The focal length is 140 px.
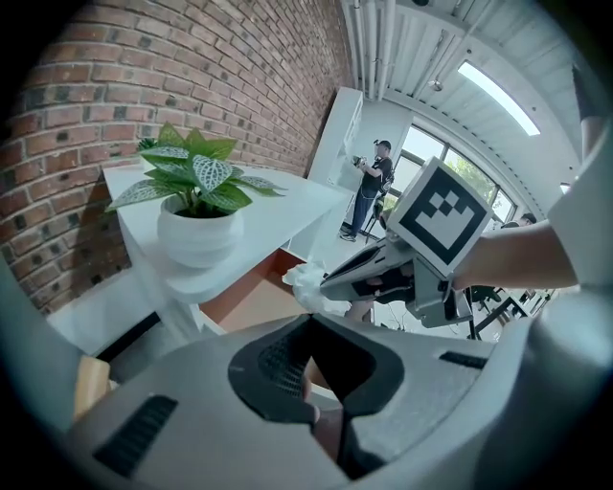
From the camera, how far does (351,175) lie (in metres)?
2.643

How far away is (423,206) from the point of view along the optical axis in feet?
0.276

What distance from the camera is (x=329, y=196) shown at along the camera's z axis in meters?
0.708

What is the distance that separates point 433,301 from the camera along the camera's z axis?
9.6 centimetres

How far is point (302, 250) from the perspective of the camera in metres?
1.056

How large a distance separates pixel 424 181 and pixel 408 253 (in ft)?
0.181

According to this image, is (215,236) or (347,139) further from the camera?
(347,139)

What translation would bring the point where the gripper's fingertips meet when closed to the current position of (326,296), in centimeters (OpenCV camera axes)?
(1.6, 1.9, 7.8)

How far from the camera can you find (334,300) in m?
0.181

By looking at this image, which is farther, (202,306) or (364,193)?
(364,193)

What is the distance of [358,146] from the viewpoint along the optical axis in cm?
253.3

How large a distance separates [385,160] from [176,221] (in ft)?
8.735

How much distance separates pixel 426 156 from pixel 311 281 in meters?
3.851

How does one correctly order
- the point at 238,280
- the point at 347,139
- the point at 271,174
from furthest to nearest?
the point at 347,139 > the point at 271,174 > the point at 238,280

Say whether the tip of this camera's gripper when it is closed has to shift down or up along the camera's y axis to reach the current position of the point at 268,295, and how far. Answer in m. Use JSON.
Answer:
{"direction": "down", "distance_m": 0.098}

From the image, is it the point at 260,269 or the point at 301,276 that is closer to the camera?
the point at 301,276

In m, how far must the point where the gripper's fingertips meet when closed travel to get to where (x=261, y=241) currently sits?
0.092

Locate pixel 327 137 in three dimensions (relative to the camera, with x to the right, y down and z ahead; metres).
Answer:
(0.222, -1.254, 1.489)

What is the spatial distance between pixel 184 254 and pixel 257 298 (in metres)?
0.338

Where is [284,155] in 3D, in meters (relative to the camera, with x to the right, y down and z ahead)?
(-0.206, -0.772, 1.158)

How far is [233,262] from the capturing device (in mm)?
111

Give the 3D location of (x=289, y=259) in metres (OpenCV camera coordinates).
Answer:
(-0.058, 0.053, 0.445)

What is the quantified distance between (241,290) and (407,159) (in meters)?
3.674

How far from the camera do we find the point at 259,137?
77.8 cm

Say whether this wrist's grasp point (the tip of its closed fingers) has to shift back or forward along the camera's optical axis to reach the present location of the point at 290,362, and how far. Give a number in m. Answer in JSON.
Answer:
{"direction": "back", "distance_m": 0.034}

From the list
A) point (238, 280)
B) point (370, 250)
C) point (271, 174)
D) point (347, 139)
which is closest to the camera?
point (370, 250)

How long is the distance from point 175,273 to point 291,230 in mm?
153
